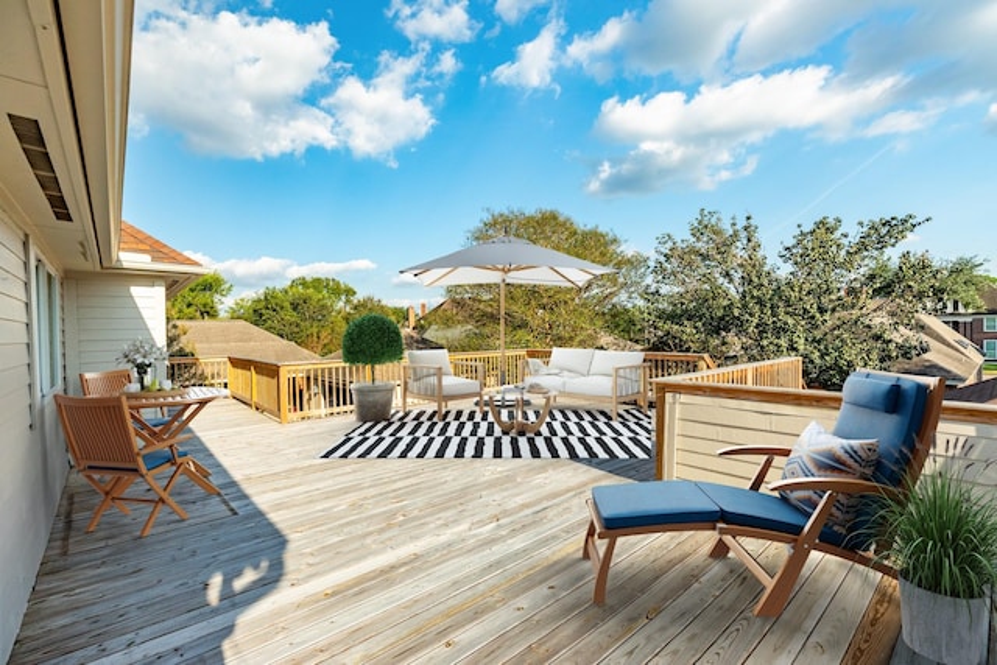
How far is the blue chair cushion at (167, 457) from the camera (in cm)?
326.4
